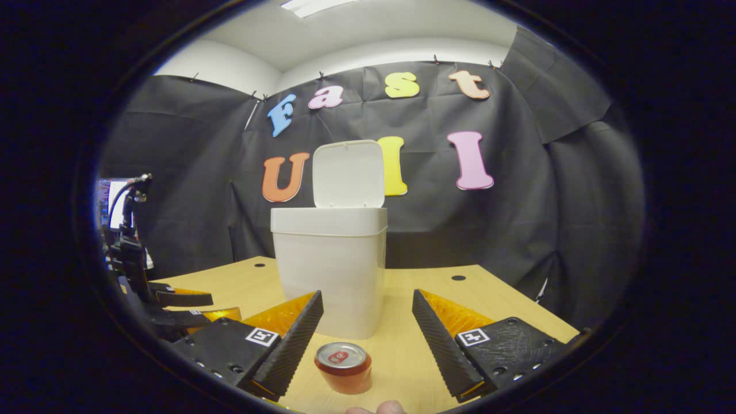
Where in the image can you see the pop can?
(342, 367)

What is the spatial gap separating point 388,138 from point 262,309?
0.86m

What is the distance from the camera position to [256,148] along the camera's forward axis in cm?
95.8

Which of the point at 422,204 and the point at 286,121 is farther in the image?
the point at 286,121

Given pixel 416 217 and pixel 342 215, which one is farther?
pixel 416 217

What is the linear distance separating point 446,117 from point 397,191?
18.72 inches

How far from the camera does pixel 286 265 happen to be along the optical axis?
28.2cm

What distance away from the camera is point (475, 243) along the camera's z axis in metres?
0.67

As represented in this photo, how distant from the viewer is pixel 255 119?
3.245 feet

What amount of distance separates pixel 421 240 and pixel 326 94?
1.06 meters

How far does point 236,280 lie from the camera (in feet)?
1.69

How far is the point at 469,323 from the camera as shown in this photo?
80 mm

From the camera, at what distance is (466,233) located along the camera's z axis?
2.230 feet

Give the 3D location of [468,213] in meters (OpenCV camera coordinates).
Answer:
(0.393, -0.003, 0.666)

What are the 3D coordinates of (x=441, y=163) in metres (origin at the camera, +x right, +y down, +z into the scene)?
(0.291, -0.240, 0.697)

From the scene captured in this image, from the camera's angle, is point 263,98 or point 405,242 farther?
point 263,98

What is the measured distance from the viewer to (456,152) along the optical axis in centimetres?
67.4

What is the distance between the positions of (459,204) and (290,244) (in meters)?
0.63
